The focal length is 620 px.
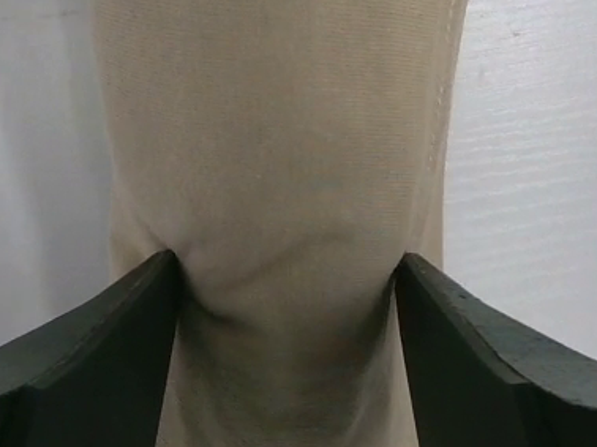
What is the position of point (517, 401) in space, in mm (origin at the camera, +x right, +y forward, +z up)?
(25, 73, -21)

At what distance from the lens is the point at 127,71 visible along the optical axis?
13.8 centimetres

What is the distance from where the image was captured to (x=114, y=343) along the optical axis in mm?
100

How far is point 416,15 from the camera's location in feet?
0.455

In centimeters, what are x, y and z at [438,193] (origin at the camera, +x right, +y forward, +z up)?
(3.8, 17.2, 0.8)

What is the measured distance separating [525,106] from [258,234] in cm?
8.4

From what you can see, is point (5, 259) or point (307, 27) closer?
point (307, 27)

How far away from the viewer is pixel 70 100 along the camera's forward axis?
157mm

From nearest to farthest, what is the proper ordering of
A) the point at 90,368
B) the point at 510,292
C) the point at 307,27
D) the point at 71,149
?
the point at 90,368
the point at 307,27
the point at 71,149
the point at 510,292

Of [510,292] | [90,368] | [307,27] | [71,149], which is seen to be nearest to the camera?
[90,368]

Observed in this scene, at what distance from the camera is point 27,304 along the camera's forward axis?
17.6 cm

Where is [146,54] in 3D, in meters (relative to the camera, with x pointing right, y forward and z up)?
(-0.034, 0.135, 0.037)

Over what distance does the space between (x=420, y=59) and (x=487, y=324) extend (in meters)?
0.067

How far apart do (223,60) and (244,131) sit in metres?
0.016

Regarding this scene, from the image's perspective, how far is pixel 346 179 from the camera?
0.456ft

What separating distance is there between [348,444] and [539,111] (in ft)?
0.338

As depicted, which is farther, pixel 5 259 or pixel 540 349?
pixel 5 259

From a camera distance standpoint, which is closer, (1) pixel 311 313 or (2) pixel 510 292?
(1) pixel 311 313

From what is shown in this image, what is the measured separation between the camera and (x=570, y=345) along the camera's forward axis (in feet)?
0.645

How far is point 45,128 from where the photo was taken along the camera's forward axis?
0.523 ft

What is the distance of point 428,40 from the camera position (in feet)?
0.471

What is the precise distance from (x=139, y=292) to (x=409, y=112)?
7.2 centimetres
